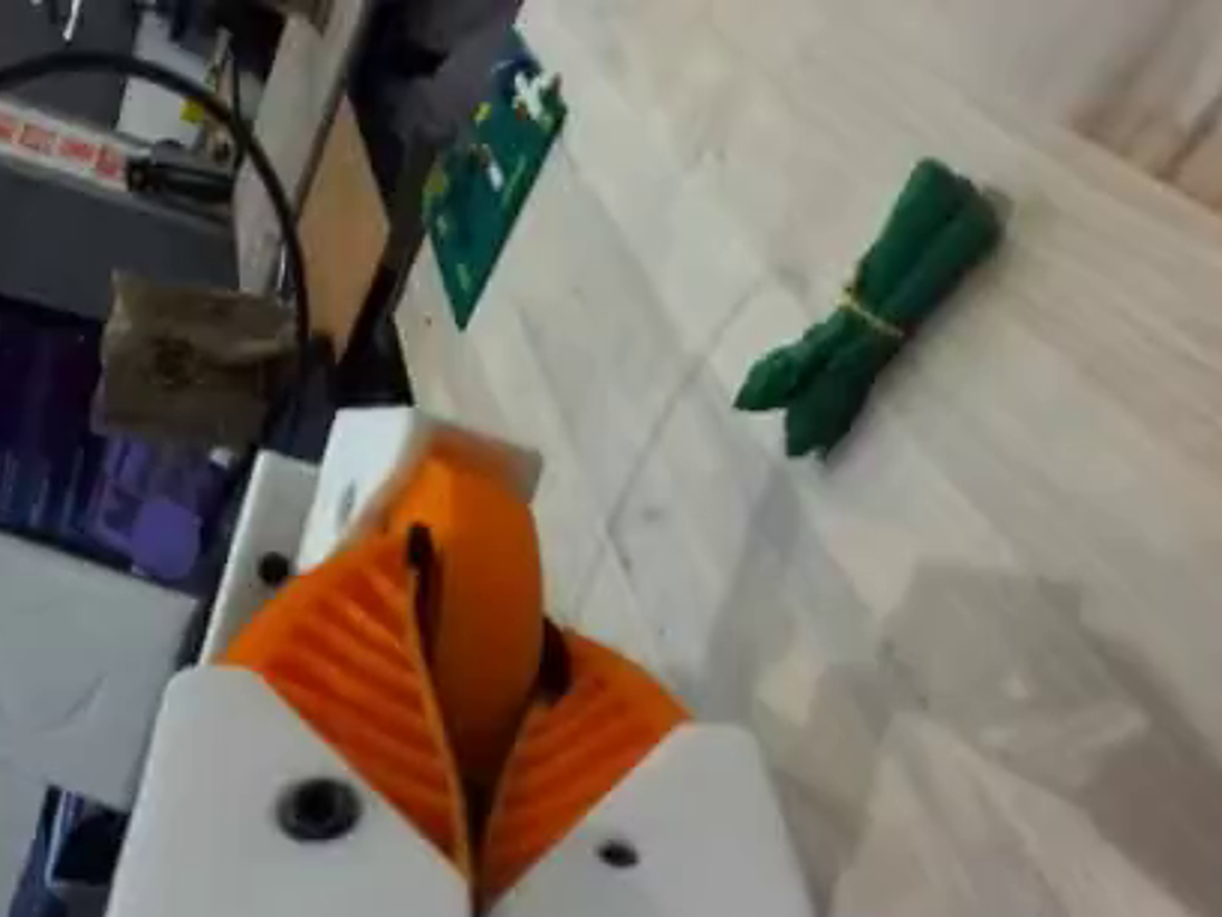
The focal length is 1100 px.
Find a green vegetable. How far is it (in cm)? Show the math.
Location: (870, 301)
Edge pixels: (785, 416), (972, 182)
Size in pixels = √((972 − 785)² + (416 − 182)²) = 300 px
Actual size ≈ 8.8 cm
Depth = focal length × actual size ÷ size in pixels = 1100 × 8.8 ÷ 300 = 32.3 cm
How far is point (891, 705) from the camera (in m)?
0.320
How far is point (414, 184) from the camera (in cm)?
107.1
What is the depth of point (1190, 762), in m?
0.237
